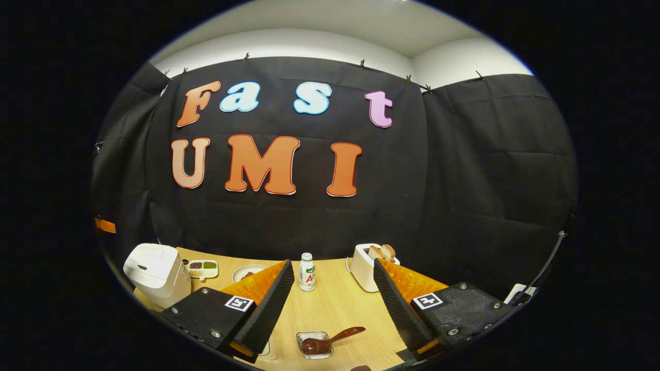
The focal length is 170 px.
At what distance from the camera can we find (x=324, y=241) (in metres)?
0.89

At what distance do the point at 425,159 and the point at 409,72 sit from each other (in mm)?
1024

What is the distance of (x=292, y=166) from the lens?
2.579 ft

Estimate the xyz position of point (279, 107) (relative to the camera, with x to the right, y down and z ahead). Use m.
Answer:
(-0.266, -0.467, 0.718)

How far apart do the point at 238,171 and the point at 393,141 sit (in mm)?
873

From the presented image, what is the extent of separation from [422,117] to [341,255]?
1.18 m

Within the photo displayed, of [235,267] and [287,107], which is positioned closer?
[235,267]

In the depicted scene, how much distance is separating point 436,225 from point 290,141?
1.00 m

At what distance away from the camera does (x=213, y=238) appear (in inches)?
28.82

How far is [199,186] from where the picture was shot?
0.67 meters

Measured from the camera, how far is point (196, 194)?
0.67 meters

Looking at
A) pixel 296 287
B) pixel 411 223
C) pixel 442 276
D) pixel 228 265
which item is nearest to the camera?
pixel 296 287

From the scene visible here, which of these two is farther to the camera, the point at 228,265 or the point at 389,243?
the point at 389,243

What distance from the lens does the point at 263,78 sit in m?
0.66

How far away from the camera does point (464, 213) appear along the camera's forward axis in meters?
0.68

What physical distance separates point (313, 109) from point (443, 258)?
1.21m

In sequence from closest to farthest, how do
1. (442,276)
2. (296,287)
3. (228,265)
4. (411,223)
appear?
1. (296,287)
2. (228,265)
3. (442,276)
4. (411,223)

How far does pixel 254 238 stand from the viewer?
79.1cm

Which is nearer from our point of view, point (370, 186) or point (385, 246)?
point (385, 246)

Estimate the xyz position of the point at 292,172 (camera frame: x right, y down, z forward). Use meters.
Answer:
(-0.191, -0.092, 0.792)

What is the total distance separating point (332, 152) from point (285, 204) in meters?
0.38

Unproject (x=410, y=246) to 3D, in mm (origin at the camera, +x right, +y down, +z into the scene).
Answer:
(580, 480, 1052)

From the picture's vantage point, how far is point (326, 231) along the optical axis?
88.6 centimetres
